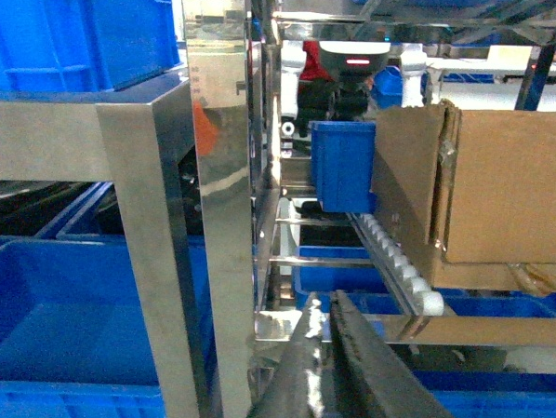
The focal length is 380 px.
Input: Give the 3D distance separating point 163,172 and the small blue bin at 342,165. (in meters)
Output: 0.520m
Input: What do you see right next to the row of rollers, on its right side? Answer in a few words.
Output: A brown cardboard box
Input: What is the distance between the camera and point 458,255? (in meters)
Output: 0.393m
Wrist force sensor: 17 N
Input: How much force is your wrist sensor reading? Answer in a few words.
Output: 17 N
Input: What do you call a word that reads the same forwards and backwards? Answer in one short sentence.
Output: It is called a palindrome.
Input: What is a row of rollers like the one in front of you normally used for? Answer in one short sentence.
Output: It lets heavy goods slide along easily.
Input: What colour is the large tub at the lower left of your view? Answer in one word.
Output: Blue
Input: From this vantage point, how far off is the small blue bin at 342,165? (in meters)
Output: 0.744m
